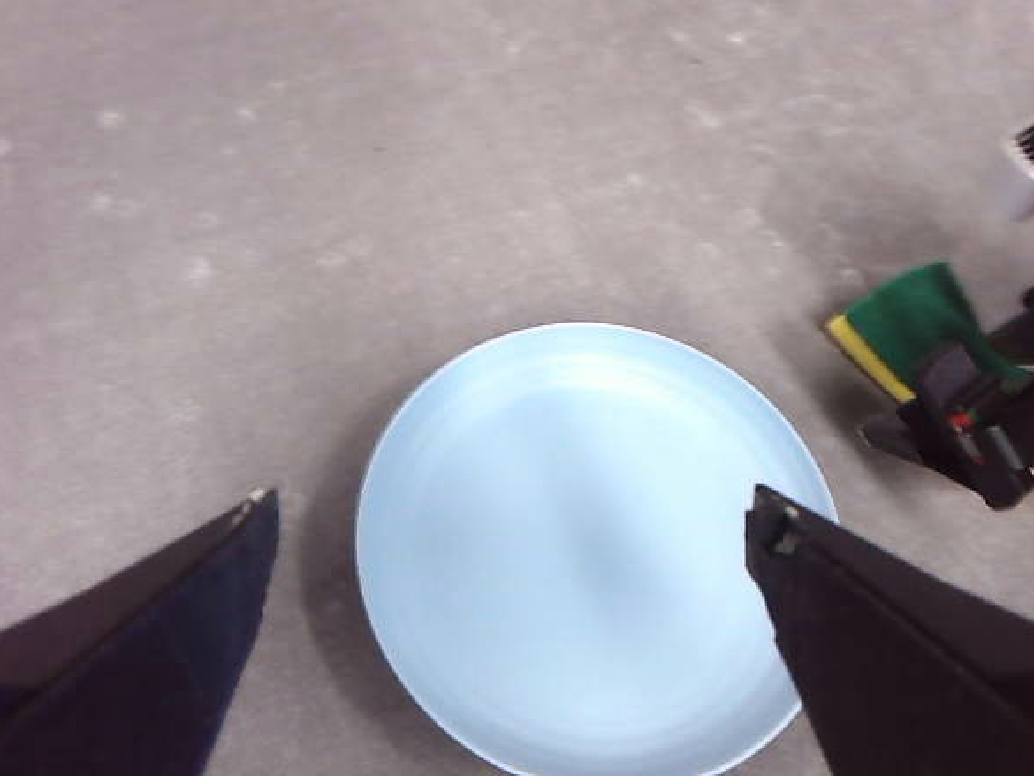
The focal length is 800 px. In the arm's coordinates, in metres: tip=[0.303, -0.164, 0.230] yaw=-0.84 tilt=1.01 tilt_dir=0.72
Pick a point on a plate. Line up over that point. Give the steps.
Plate: pixel (564, 607)
Where the gripper would land: (505, 763)
Error right in the image ≈ 0.024 m
Error up in the image ≈ 0.060 m
Image right, in the arm's axes = (cos(yaw), sin(yaw)) = (cos(-0.84), sin(-0.84)) = (0.667, -0.745)
Image up, in the arm's axes = (-sin(yaw), cos(yaw)) = (0.745, 0.667)
Move = error right × image right + error up × image up = 0.024 × (0.667, -0.745) + 0.060 × (0.745, 0.667) = (0.061, 0.022) m
New position = tip + move = (0.303, -0.164) + (0.061, 0.022) = (0.364, -0.142) m
Distance to move = √(0.061² + 0.022²) = 0.065 m
Lined up before moving (within 0.02 m)? 0.065 ≥ 0.02, so no
